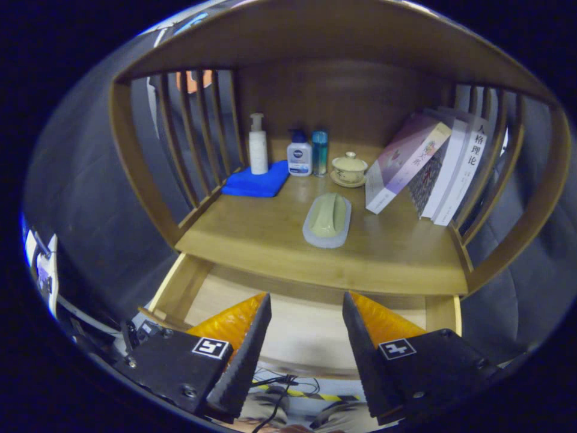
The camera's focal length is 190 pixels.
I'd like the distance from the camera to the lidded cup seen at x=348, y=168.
0.386 meters.
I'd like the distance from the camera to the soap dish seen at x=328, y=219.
0.277 meters.
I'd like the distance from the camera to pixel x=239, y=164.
0.492 meters.
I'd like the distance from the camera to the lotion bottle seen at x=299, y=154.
0.433 meters.
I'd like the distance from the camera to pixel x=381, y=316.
0.094 meters.
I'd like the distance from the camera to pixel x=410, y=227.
0.304 meters.
